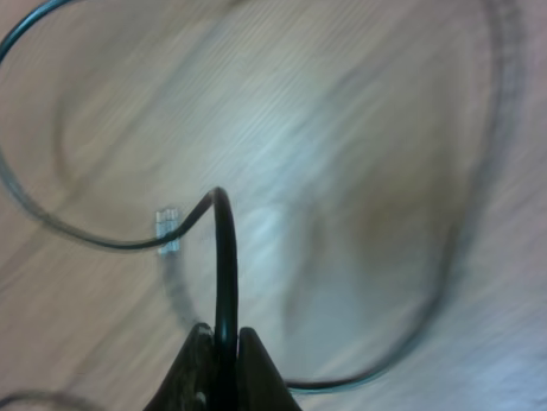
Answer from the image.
<question>Compute the depth of point (71, 84) in camera coordinates. Reply in plain English.</question>
<answer>That's 0.258 meters.</answer>
<question>Could you figure out which of point (4, 303) and point (367, 339) is farther away? Reply in plain English.</question>
<answer>Point (4, 303), I'd say.</answer>
<question>Tell me if point (177, 191) is farther away than point (221, 379).</question>
<answer>yes</answer>
<question>Camera distance of point (23, 74)? Reply in plain English.</question>
<answer>About 0.263 meters from the camera.</answer>
<question>quick q: point (385, 264) under 0.1 meters from the cam?</question>
<answer>no</answer>
<question>Between point (177, 191) and point (4, 303), what's the distance? Reply in plain English.</question>
<answer>Estimated: 0.173 meters.</answer>
